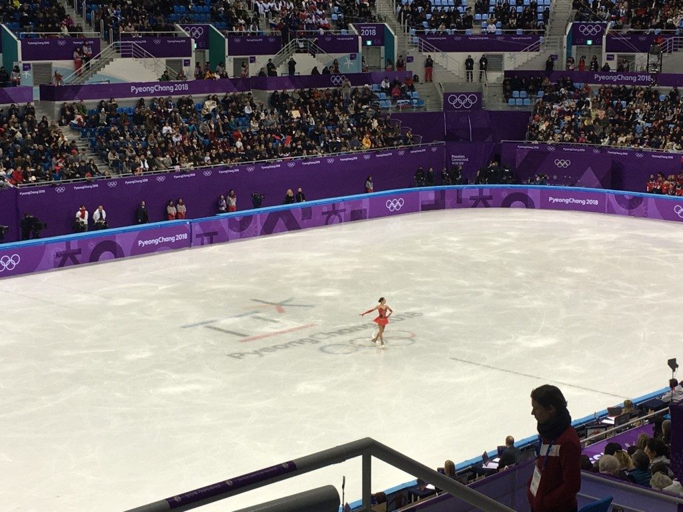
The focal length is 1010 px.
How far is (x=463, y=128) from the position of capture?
48.6 meters

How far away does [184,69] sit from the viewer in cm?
4441

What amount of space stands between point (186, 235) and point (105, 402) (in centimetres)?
1655

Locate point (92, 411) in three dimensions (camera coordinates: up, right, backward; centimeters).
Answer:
(-290, -466, -1883)

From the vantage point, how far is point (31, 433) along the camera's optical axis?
17.6 metres

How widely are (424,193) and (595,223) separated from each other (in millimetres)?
7495

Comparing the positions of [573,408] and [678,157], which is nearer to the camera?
[573,408]

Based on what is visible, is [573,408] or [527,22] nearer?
[573,408]

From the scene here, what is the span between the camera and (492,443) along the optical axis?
56.5 feet

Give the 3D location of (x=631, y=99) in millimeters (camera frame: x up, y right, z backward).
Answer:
(7270, 13444, -46562)

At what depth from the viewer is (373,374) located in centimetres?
2108

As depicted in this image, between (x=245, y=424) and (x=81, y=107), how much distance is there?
23442 millimetres

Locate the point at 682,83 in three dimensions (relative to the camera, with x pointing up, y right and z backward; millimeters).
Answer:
(7664, 15165, -44719)

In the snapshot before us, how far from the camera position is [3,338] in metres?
23.7

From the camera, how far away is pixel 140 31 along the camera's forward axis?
143 feet

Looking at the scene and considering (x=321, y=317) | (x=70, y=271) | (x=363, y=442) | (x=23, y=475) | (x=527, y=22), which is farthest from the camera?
(x=527, y=22)

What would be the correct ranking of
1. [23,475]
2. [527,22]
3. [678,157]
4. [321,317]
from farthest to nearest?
[527,22] → [678,157] → [321,317] → [23,475]

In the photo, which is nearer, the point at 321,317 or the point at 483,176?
the point at 321,317

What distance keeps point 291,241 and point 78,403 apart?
709 inches

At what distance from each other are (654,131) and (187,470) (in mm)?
33726

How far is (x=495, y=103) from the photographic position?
5003 cm

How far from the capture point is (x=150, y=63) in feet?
141

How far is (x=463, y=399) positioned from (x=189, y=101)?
25.3 metres
